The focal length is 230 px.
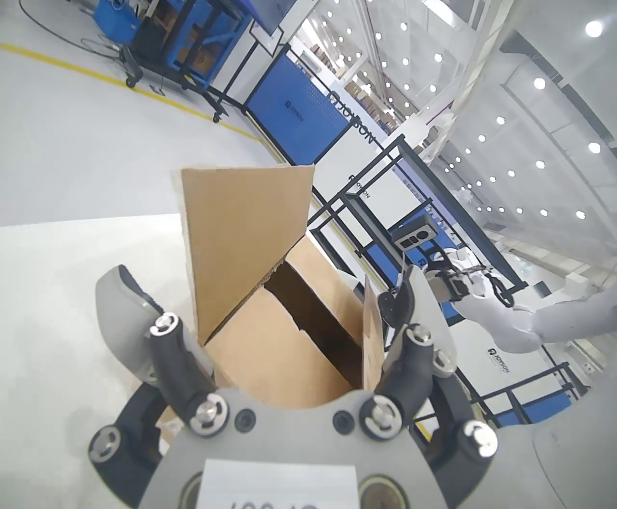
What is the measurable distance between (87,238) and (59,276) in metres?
0.069

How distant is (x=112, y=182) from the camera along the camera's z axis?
1.158 m

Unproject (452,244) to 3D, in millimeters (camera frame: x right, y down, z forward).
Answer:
(1849, -170, 2648)

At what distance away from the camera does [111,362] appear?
0.806 ft

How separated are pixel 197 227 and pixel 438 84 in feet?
20.707

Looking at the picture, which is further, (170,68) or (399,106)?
(399,106)

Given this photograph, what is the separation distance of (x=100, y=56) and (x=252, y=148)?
1638 millimetres

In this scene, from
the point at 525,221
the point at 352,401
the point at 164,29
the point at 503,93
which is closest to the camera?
the point at 352,401

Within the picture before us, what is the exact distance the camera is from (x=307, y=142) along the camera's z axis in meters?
3.191

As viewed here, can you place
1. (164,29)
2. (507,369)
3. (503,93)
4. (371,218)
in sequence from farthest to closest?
(503,93) > (507,369) > (164,29) > (371,218)

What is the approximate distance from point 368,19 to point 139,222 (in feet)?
19.186

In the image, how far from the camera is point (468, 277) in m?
0.395

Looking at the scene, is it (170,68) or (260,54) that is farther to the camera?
(260,54)

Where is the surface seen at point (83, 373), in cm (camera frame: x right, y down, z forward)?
(-21.8, 11.9, 22.2)

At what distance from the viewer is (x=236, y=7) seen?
2.084 meters

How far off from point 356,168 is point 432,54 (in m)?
3.348

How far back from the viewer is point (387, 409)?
0.191ft

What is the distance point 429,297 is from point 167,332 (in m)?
0.105

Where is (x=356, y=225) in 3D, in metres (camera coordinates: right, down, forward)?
(0.849, -0.461, 3.191)

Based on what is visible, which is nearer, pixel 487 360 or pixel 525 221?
pixel 487 360

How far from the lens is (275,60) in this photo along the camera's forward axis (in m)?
3.091

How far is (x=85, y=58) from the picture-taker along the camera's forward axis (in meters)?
1.561

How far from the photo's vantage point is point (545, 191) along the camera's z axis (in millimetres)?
4019
